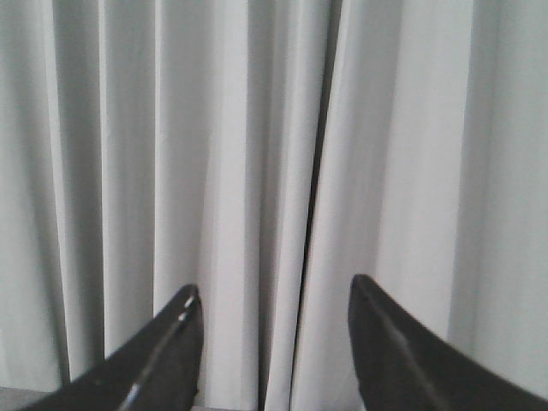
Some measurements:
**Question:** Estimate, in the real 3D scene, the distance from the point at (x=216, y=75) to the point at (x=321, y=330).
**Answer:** 43.6 centimetres.

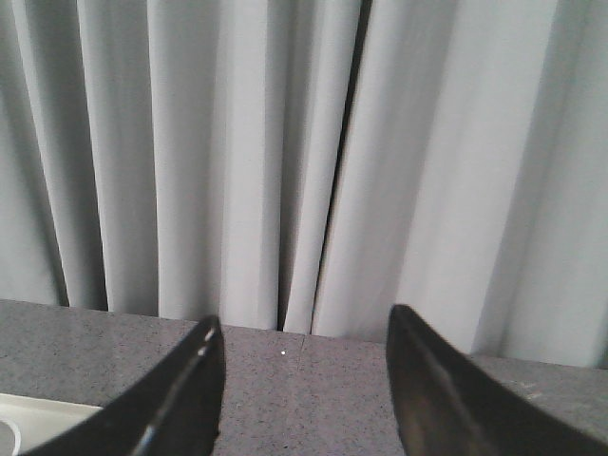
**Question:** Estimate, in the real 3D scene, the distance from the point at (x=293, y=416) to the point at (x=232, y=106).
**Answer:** 39.1 centimetres.

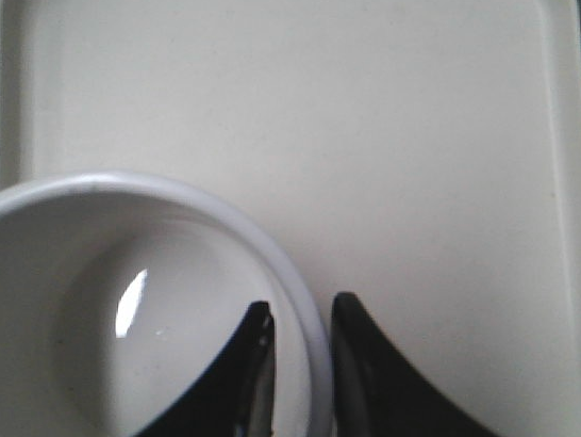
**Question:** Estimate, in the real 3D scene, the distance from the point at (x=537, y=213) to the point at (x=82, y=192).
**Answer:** 16.9 centimetres.

